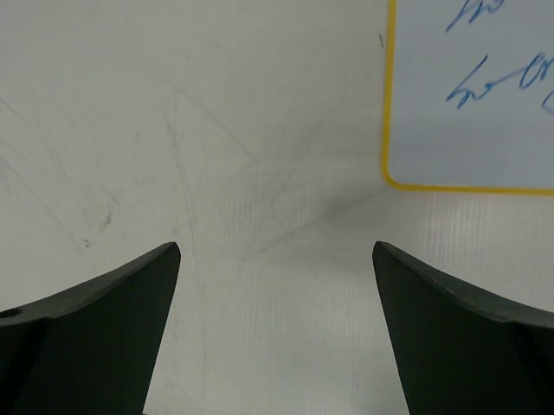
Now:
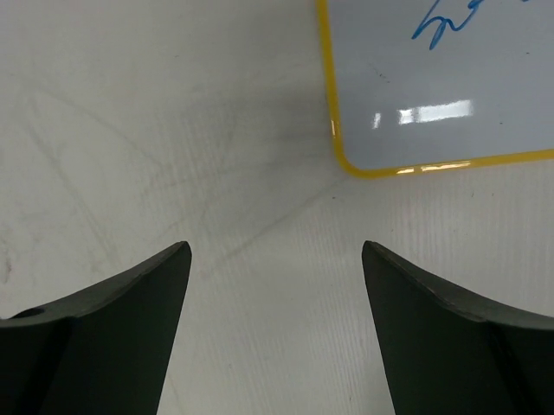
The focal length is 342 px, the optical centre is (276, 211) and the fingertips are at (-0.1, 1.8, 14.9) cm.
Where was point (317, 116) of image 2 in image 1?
[373, 143]
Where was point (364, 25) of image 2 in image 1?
[415, 88]
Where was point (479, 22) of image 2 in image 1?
[492, 97]
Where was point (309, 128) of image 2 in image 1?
[365, 150]
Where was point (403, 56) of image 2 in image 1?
[438, 111]
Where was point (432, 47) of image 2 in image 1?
[459, 107]
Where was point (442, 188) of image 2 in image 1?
[460, 205]
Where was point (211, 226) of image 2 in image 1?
[277, 210]
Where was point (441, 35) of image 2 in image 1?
[466, 101]
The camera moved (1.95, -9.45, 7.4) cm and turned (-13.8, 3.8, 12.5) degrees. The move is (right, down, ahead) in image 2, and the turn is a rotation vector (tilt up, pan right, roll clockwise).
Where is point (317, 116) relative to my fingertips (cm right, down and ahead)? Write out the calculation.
Match in image 1: (373, 143)
Lens distortion: small
With the camera's turn undone = (373, 143) rotated by (13.8, -3.8, -12.5) degrees = (329, 35)
Disparity in y = 35 − 116 = -81 px
Pixels from centre = 35 − 211 = -176 px
Depth = (focal length × move down − pixels from centre × move ahead) ÷ disparity = (342 × (-9.45) − (-176) × 7.4) ÷ (-81) = (-3231.9 − (-1302.4)) ÷ (-81) = -1929.5 ÷ (-81) = 23.8 cm
Right of the camera = (x − centre x) × depth ÷ focal length = (317 − 276) × 23.8 ÷ 342 = 2.9 cm
Down from the camera = (y − centre y) × depth ÷ focal length = (116 − 211) × 23.8 ÷ 342 = -6.6 cm
From the fingertips = (right, down, depth) − fingertips = (2.9, -6.6, 23.8) − (-0.1, 1.8, 14.9) = (3.0, -8.4, 8.9) cm
Is that point where the fingertips would close? no
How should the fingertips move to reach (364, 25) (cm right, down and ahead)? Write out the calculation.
Match in image 1: (415, 88)
Lens distortion: small
With the camera's turn undone = (415, 88) rotated by (13.8, -3.8, -12.5) degrees = (364, -41)
Disparity in y = -41 − 25 = -66 px
Pixels from centre = -41 − 211 = -252 px
Depth = (focal length × move down − pixels from centre × move ahead) ÷ disparity = (342 × (-9.45) − (-252) × 7.4) ÷ (-66) = (-3231.9 − (-1864.8)) ÷ (-66) = -1367.1 ÷ (-66) = 20.7 cm
Right of the camera = (x − centre x) × depth ÷ focal length = (364 − 276) × 20.7 ÷ 342 = 5.3 cm
Down from the camera = (y − centre y) × depth ÷ focal length = (25 − 211) × 20.7 ÷ 342 = -11.3 cm
From the fingertips = (right, down, depth) − fingertips = (5.3, -11.3, 20.7) − (-0.1, 1.8, 14.9) = (5.4, -13.1, 5.8) cm
Is that point where the fingertips would close? no
